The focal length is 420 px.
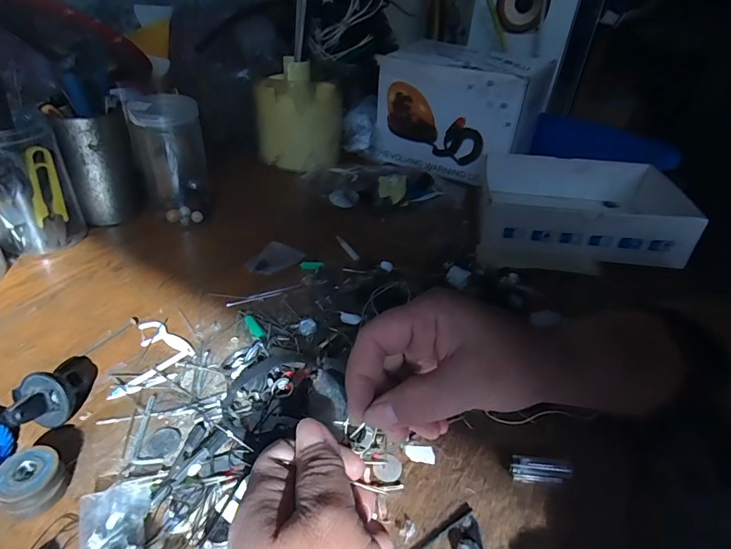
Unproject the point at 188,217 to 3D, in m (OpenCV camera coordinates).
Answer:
(-0.195, -0.063, 0.460)

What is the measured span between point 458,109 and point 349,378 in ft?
1.456

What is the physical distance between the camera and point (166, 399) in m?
0.280

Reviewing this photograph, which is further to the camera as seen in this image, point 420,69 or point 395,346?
point 420,69

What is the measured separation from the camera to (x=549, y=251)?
44.0 centimetres

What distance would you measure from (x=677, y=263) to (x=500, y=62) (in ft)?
1.118

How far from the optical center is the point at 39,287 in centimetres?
37.1

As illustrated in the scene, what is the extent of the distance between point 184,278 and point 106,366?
0.111 metres

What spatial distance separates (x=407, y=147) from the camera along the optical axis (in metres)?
0.605

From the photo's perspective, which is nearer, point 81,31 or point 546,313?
point 546,313

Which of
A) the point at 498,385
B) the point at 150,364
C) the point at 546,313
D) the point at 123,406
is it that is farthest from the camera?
the point at 546,313

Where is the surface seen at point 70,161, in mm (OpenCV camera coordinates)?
(-287, -110, 406)

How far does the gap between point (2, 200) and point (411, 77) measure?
0.459 meters

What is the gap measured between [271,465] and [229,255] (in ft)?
0.964

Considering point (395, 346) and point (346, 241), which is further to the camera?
point (346, 241)

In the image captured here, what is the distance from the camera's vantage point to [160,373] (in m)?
0.296

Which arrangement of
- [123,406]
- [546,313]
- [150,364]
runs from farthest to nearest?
[546,313]
[150,364]
[123,406]

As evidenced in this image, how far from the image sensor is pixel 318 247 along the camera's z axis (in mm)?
442

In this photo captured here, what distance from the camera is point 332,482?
0.499 feet

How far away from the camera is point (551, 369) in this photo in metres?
0.205

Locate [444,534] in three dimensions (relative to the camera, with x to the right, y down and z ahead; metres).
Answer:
(0.042, 0.137, 0.220)

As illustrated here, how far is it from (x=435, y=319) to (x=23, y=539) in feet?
0.774

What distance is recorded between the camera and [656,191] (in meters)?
0.520
